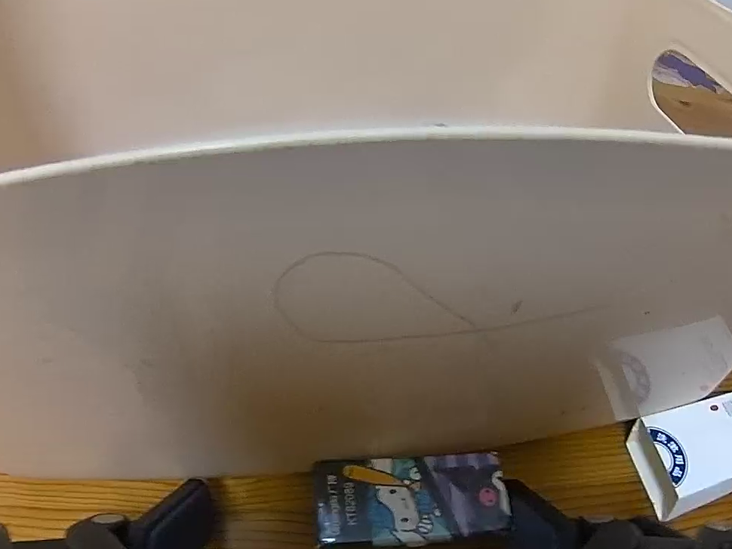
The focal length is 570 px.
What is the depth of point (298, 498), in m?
0.161
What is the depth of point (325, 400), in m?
0.120
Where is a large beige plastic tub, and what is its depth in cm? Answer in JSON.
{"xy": [293, 197], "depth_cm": 7.1}
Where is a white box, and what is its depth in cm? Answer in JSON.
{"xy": [695, 453], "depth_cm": 15.2}
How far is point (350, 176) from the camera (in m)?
0.070
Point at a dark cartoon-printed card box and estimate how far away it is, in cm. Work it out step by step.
Location: (376, 507)
Edges: (316, 513), (509, 502)
Size in the image = sqrt((509 - 316)**2 + (513 - 502)**2) = 193 px
Actual size ~ 4.8 cm
Distance from the camera = focal length * actual size / size in the image = 570 * 4.8 / 193 = 14.2 cm
